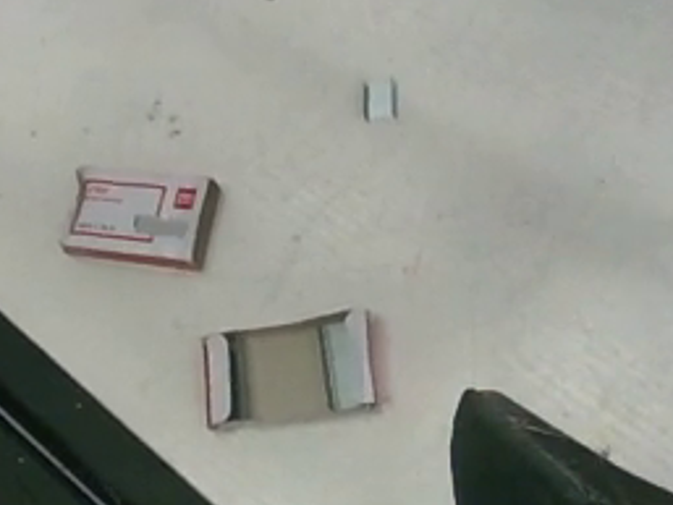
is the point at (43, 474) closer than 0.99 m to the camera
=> Yes
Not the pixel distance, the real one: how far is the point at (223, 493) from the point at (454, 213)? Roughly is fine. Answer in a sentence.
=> I'd say 0.15 m.
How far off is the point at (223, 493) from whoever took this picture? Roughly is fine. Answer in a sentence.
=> It's about 0.41 m away.
